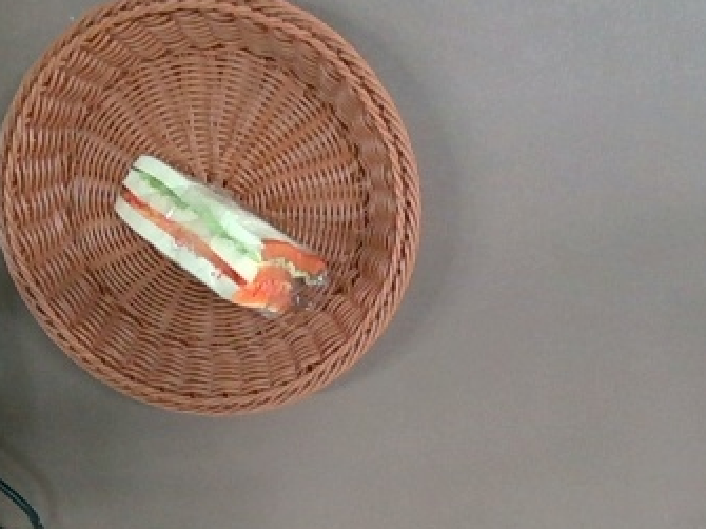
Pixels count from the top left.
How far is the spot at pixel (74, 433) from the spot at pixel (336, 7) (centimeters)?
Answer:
approximately 38.9 cm
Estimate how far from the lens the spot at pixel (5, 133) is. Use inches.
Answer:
approximately 22.1 in
